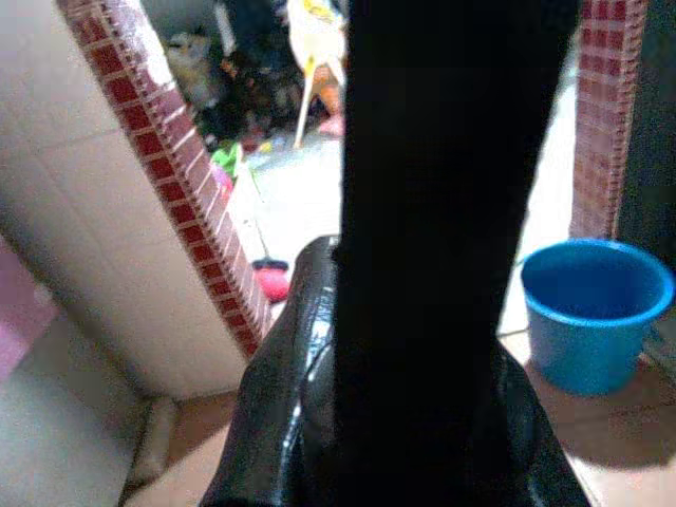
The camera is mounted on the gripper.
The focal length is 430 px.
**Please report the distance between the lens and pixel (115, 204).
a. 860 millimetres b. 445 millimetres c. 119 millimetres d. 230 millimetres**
a.

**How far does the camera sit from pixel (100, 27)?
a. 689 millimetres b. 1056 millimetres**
a.

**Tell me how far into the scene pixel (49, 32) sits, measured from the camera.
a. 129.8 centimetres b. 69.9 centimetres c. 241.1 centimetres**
b.

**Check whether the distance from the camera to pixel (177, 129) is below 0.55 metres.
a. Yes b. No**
b.

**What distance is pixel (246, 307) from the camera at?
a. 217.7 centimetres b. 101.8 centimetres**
b.

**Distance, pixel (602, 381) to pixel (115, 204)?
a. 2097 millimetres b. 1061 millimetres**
b.

